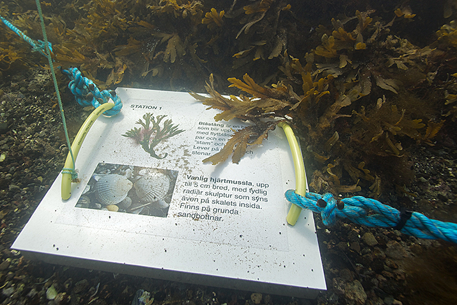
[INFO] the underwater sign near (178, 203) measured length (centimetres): 35.7
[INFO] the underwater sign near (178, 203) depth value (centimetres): 39.7
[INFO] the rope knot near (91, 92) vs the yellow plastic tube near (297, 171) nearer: yellow plastic tube
